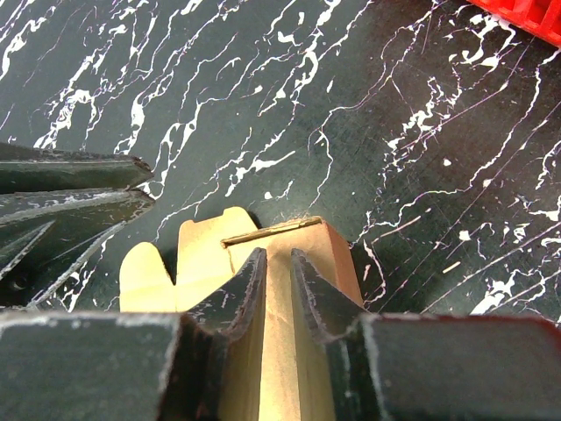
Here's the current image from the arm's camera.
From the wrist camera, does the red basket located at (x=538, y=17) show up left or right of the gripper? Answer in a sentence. The lateral correction needed for the red basket located at (x=538, y=17) is to the right.
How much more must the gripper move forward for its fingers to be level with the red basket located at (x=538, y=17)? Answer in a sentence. Counting only the direction the gripper points, the red basket located at (x=538, y=17) is ahead of the jaw tips by 134 mm.
